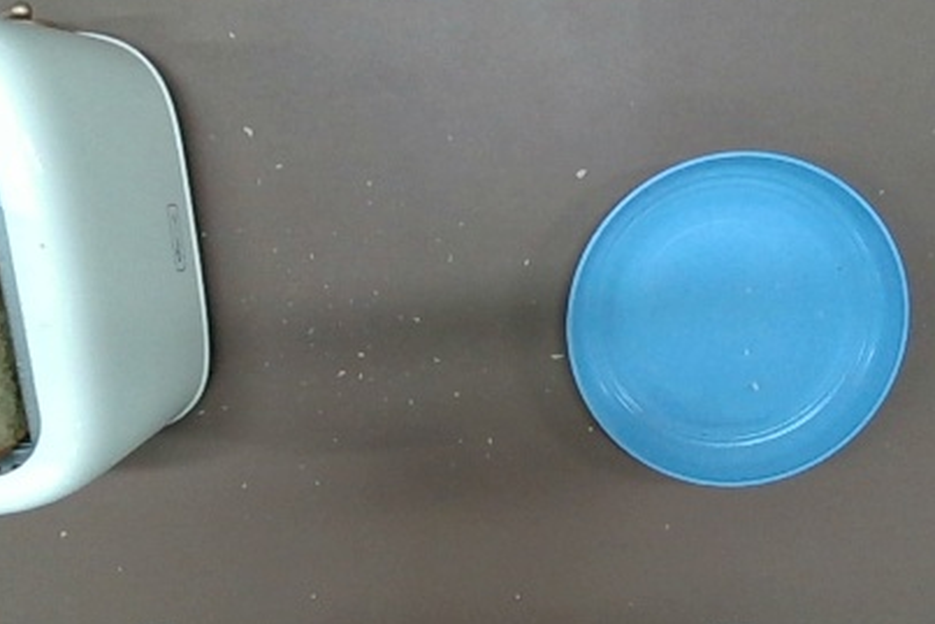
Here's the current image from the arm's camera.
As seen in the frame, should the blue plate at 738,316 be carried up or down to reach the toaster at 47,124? up
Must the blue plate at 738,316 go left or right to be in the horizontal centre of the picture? left
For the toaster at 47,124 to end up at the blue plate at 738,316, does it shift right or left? right
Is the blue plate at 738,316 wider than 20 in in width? no
